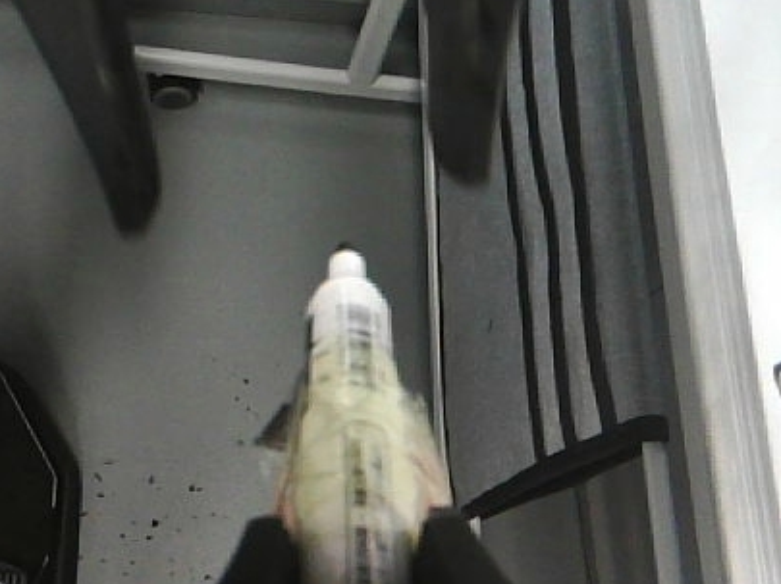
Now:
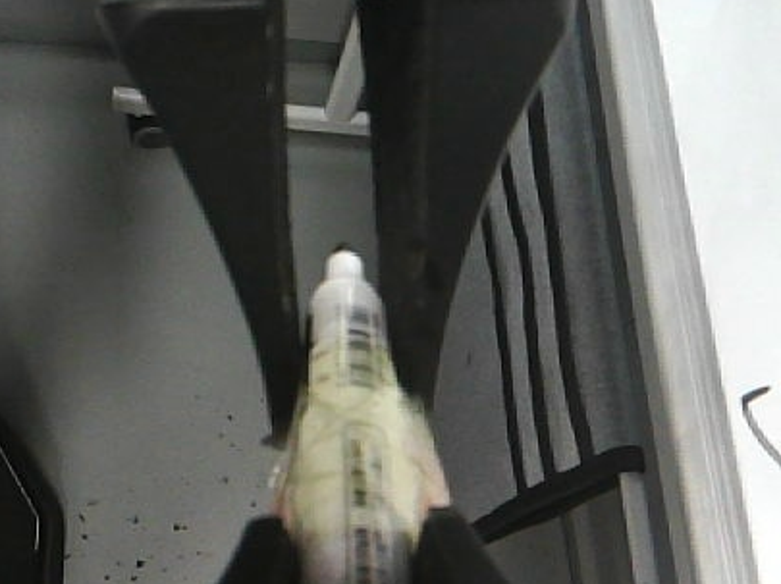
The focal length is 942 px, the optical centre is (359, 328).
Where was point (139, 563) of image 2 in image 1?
[154, 523]
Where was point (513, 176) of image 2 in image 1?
[541, 140]
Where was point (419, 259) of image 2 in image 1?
moved
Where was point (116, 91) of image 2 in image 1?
[137, 49]
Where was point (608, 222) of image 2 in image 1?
[638, 188]
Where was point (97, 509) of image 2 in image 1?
[113, 468]
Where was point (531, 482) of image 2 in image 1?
[550, 450]
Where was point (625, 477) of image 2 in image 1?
[648, 446]
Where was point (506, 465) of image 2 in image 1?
[525, 433]
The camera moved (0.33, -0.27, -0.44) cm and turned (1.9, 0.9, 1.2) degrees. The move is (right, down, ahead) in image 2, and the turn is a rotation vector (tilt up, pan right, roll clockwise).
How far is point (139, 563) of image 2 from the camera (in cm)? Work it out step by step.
In image 1: (154, 523)
Lens distortion: small
Without the rotation = (154, 523) rotated by (-1.9, -0.9, -1.2) degrees = (141, 561)
Shift in x = 141 - 139 = 2 px, too small to triangulate
Depth by eye ~ 104.2 cm
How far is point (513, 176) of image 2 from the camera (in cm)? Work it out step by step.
In image 1: (541, 140)
Lens distortion: small
Without the rotation = (541, 140) rotated by (-1.9, -0.9, -1.2) degrees = (521, 169)
Shift in x = 521 - 513 = 8 px, too small to triangulate
Depth by eye ~ 55.5 cm
